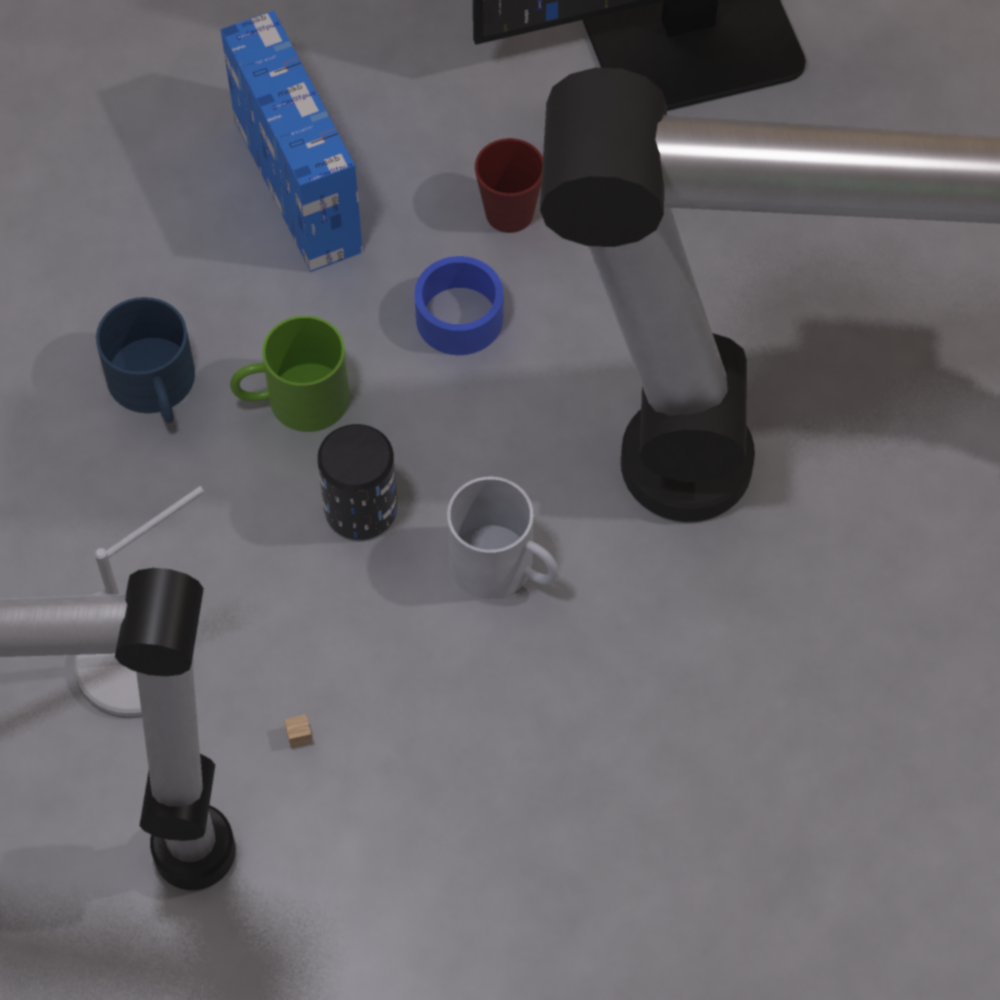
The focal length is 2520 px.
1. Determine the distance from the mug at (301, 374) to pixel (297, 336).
Around 0.06 m.
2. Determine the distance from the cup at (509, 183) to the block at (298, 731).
Around 0.67 m.
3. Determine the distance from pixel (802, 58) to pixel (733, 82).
Around 0.08 m.
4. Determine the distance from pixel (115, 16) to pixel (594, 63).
Around 0.54 m.
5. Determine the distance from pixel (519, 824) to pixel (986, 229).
Around 0.84 m.
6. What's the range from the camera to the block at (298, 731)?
I'd estimate 2.39 m.
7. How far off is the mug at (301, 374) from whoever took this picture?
Close to 2.60 m.
